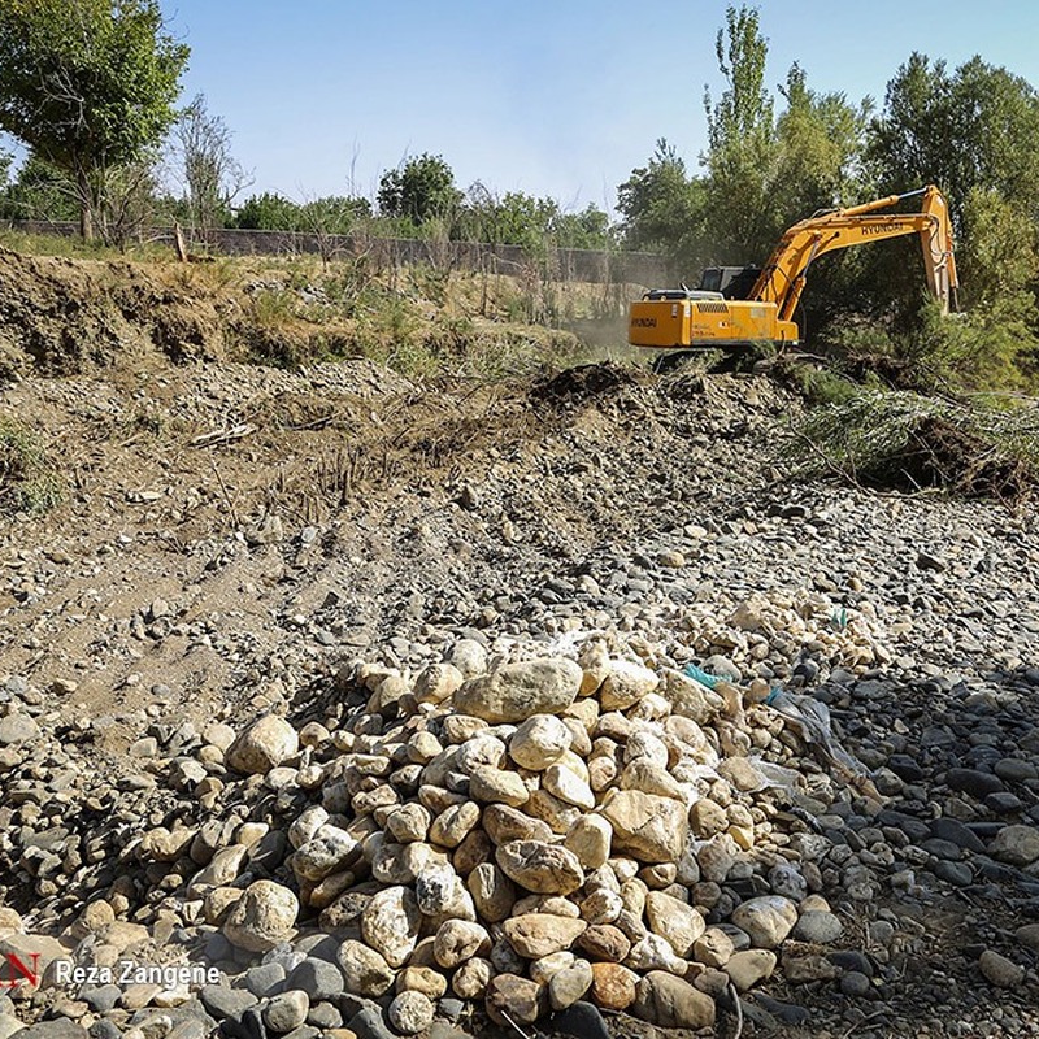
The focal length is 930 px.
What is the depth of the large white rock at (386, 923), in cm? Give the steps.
Edges: (395, 886), (395, 970)
True size ~ 21.3 cm
Size in the image = 970 - 886 = 84 px
Depth = focal length * true size / size in the image = 930 * 21.3 / 84 = 235.8 cm
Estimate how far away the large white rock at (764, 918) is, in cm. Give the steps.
Edges: (731, 919), (798, 919)
True size ~ 17.9 cm
Size in the image = 798 - 731 = 67 px
Depth = focal length * true size / size in the image = 930 * 17.9 / 67 = 248.5 cm
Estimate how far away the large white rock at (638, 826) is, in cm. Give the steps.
Edges: (598, 813), (687, 813)
True size ~ 24.9 cm
Size in the image = 687 - 598 = 89 px
Depth = focal length * true size / size in the image = 930 * 24.9 / 89 = 260.2 cm
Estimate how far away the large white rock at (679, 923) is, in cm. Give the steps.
Edges: (647, 894), (698, 939)
True size ~ 17.9 cm
Size in the image = sqrt((698 - 647)**2 + (939 - 894)**2) = 68 px
Depth = focal length * true size / size in the image = 930 * 17.9 / 68 = 244.8 cm
